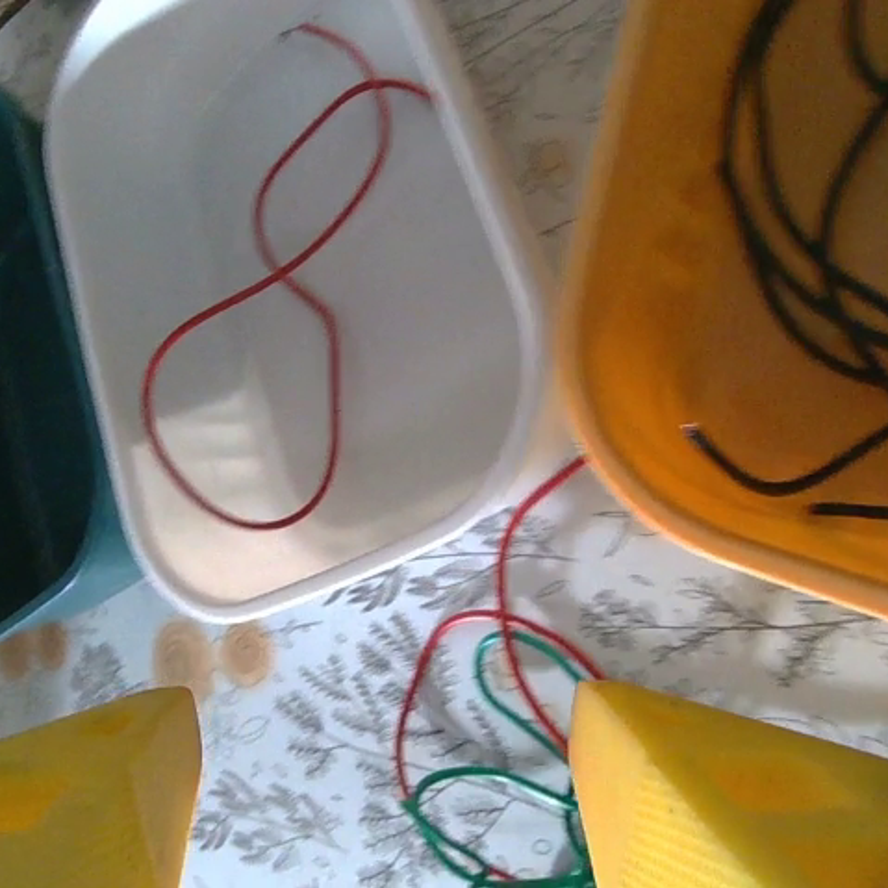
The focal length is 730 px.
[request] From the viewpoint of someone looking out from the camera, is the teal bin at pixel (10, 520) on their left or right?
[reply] Left.
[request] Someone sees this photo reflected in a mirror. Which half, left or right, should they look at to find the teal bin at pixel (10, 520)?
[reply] Right.
